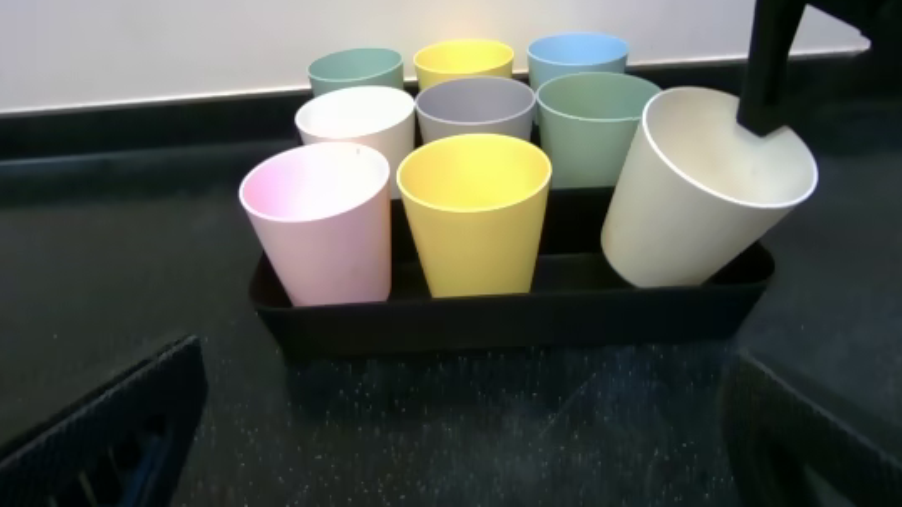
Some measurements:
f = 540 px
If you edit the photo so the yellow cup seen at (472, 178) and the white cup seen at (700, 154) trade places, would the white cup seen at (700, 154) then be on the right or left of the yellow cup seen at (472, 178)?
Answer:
Left.
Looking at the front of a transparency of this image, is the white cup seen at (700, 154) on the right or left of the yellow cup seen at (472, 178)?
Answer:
Right.
